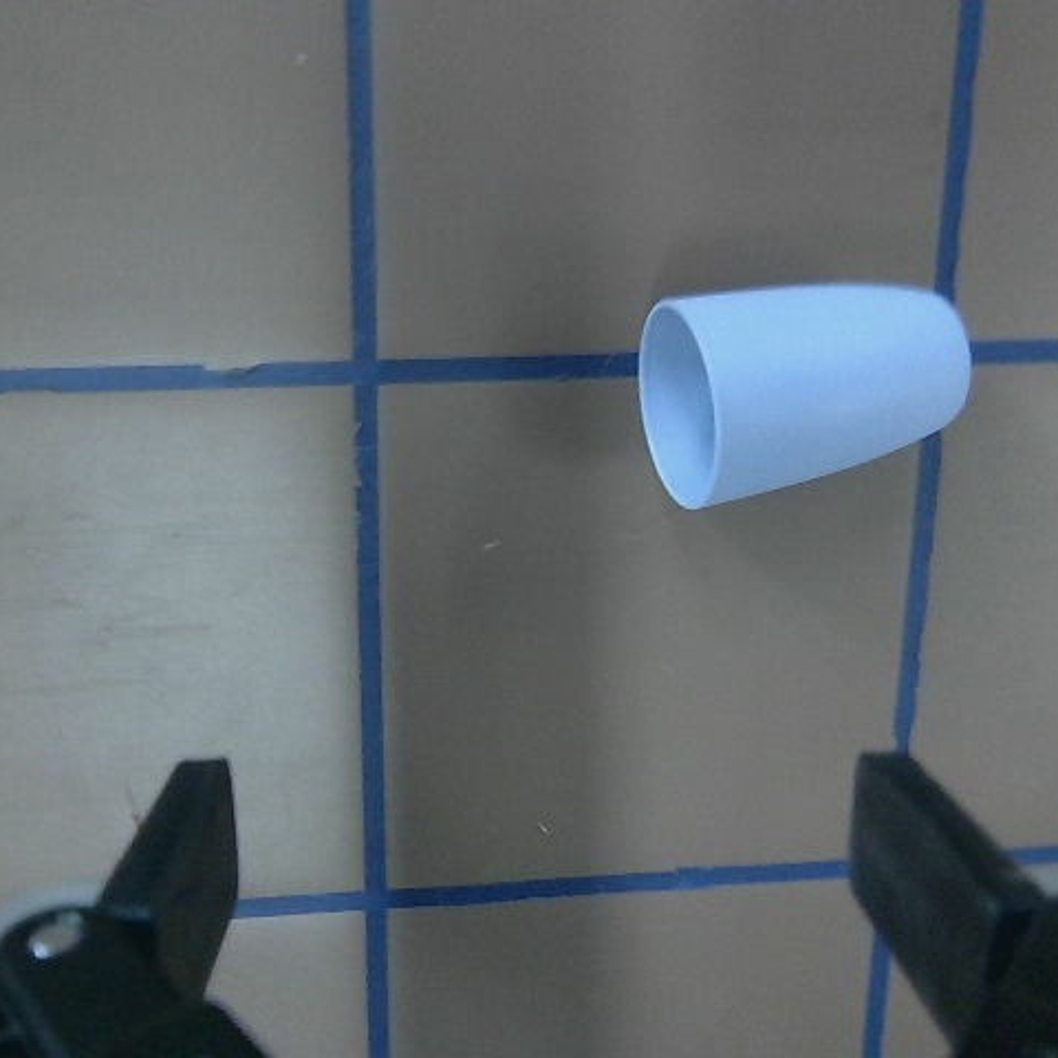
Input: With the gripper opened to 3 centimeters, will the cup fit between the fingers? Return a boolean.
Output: false
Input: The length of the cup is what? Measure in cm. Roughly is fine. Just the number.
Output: 12
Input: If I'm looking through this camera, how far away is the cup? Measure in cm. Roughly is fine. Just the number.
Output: 35
